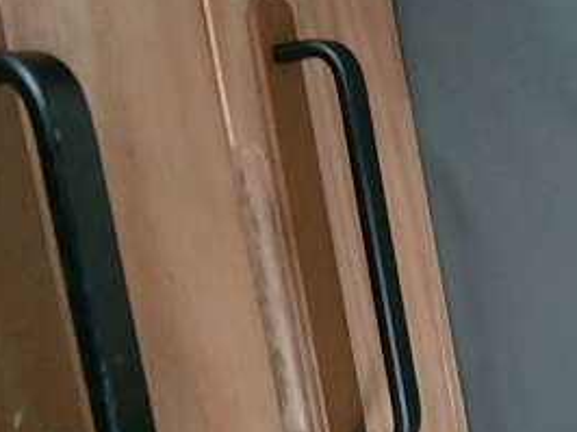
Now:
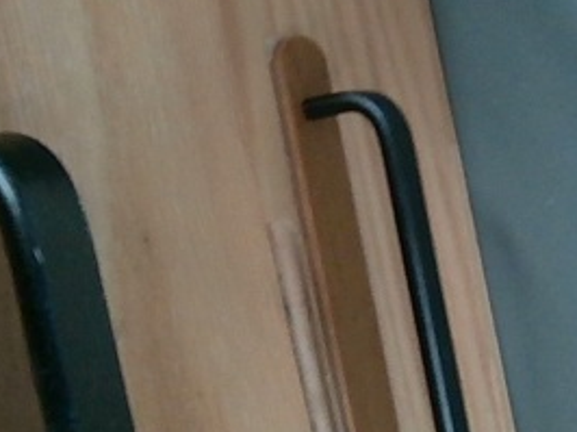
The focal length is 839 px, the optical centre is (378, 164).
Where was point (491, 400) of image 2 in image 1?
[432, 322]
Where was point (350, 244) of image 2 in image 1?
[305, 171]
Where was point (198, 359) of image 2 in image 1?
[173, 248]
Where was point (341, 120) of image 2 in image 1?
[305, 65]
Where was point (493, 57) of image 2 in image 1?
[442, 21]
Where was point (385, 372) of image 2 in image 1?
[332, 281]
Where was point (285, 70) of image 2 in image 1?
[257, 20]
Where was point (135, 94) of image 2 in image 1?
[126, 33]
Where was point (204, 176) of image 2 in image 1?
[181, 104]
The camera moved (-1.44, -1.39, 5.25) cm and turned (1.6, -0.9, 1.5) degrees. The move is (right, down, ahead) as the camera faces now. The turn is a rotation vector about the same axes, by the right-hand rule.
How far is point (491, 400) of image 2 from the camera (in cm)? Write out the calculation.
Match in image 1: (432, 322)
Lens distortion: small
With the camera's turn undone = (432, 322) rotated by (-1.6, 0.9, -1.5) degrees = (450, 345)
Disparity in y = 345 − 400 = -55 px
Pixels from centre = 345 − 164 = 181 px
Depth = (focal length × move down − pixels from centre × move ahead) ÷ disparity = (839 × (-1.39) − 181 × 5.25) ÷ (-55) = (-1166.21 − 950.25) ÷ (-55) = -2116.46 ÷ (-55) = 38.5 cm
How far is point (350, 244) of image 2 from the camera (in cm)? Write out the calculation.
Match in image 1: (305, 171)
Lens distortion: small
With the camera's turn undone = (305, 171) rotated by (-1.6, 0.9, -1.5) degrees = (319, 196)
Disparity in y = 196 − 244 = -48 px
Pixels from centre = 196 − 164 = 32 px
Depth = (focal length × move down − pixels from centre × move ahead) ÷ disparity = (839 × (-1.39) − 32 × 5.25) ÷ (-48) = (-1166.21 − 168) ÷ (-48) = -1334.21 ÷ (-48) = 27.8 cm
